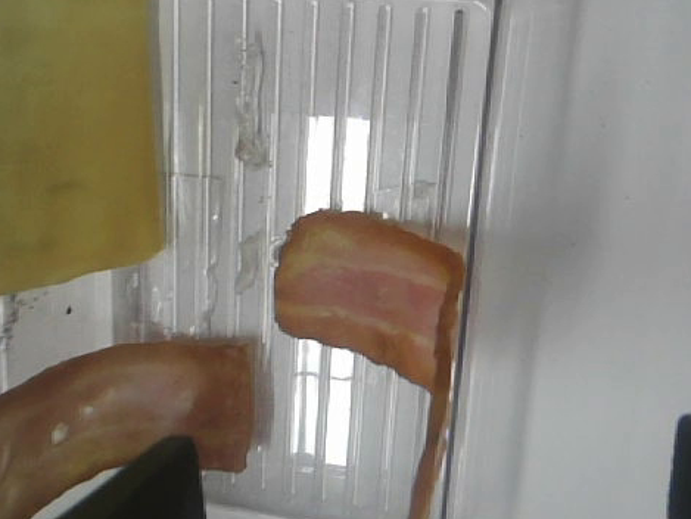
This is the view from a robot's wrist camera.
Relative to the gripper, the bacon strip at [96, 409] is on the left.
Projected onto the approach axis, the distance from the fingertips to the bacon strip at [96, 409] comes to 0.105 m.
